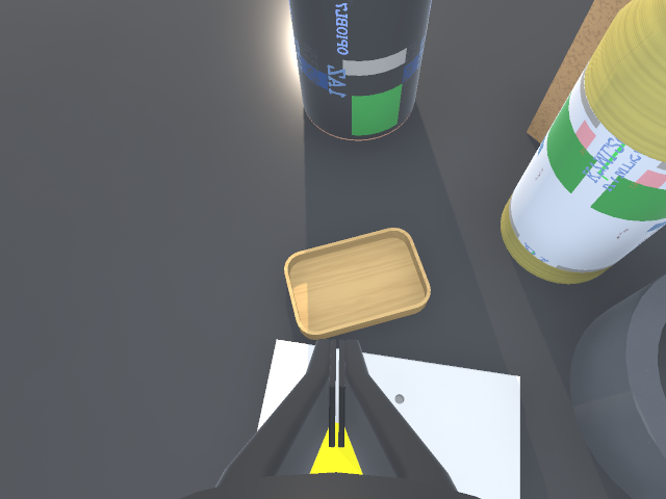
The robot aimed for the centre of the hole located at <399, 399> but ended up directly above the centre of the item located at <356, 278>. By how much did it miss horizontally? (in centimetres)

5.8 cm.

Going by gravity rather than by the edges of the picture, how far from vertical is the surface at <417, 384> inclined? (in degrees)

90 degrees.

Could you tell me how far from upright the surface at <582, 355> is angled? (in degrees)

0 degrees.

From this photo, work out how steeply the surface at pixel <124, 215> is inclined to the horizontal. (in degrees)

0 degrees.

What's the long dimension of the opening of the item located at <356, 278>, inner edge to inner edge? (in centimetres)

6.1 cm.

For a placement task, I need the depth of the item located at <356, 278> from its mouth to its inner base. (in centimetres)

0.8 cm.

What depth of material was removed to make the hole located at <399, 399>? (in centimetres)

0.6 cm.

